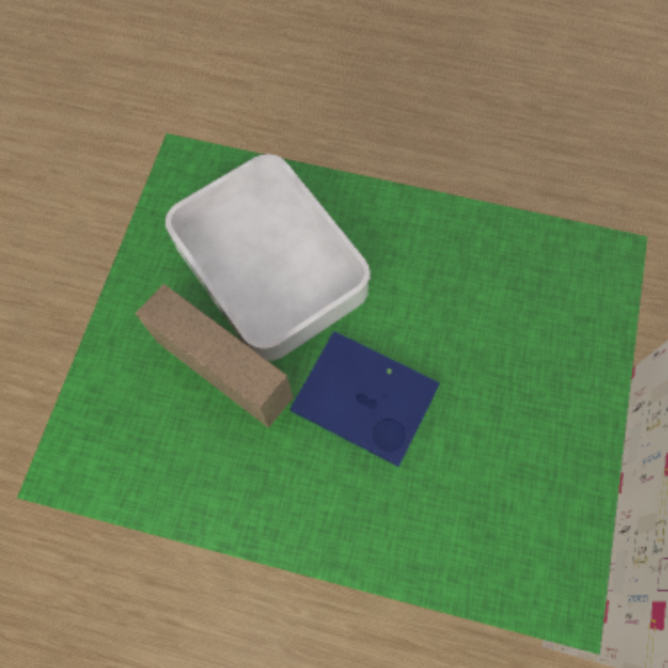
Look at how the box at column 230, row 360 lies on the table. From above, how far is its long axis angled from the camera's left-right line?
38 degrees
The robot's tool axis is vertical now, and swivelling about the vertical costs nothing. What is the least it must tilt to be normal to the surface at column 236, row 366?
0 degrees
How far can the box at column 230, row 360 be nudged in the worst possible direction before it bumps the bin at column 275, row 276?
1.3 cm
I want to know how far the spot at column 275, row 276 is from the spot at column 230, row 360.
18.8 cm
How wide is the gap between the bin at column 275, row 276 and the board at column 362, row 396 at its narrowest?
1.4 cm
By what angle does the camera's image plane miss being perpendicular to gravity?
21 degrees
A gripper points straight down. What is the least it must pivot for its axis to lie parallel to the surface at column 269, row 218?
90 degrees
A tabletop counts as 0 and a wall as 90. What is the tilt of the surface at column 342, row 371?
0 degrees
